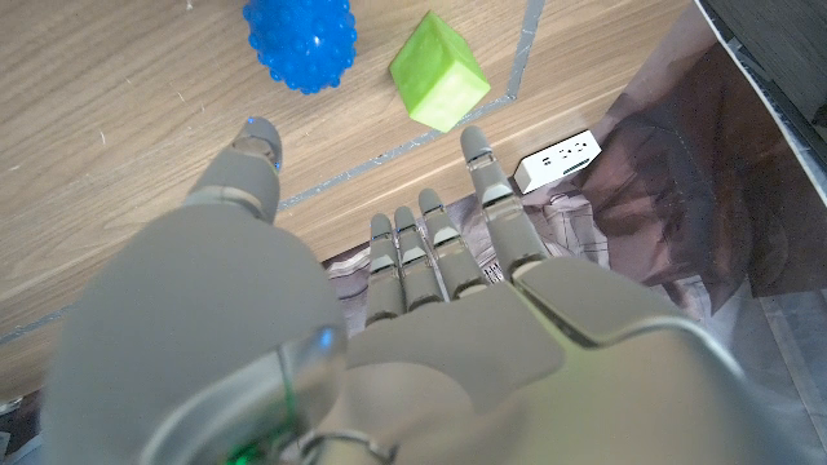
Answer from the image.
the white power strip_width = 6.7 cm.
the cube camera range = 21.5 cm.
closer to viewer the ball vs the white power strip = The ball.
